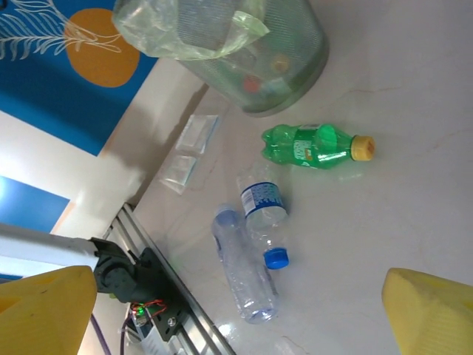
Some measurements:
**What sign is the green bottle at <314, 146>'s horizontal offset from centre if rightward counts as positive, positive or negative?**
Positive

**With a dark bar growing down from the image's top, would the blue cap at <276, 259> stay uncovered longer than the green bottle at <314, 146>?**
Yes

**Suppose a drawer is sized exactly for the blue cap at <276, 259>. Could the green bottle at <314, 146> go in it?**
No

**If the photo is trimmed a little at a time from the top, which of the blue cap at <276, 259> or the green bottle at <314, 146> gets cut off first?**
The green bottle

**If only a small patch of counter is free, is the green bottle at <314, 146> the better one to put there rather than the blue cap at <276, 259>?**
No

